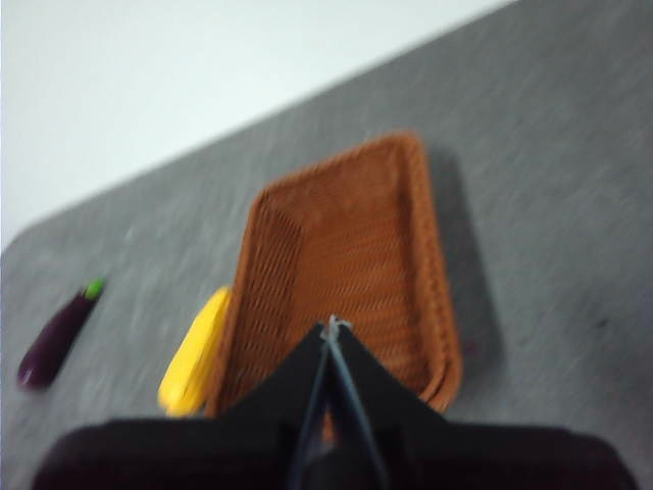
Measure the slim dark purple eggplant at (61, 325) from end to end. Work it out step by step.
Actual size ≈ 14.3 cm
Edge pixels: (28, 387), (81, 290)
Size in pixels = √((81 − 28)² + (387 − 290)²) = 111 px
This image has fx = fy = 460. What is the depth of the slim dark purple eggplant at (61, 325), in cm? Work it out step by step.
Distance = focal length × actual size / size in pixels = 460 × 14.3 / 111 = 59.3 cm
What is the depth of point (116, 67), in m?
0.714
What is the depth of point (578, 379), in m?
0.294
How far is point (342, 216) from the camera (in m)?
0.491
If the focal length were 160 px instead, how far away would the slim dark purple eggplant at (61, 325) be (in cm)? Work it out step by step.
Distance = focal length × actual size / size in pixels = 160 × 14.3 / 111 = 20.6 cm
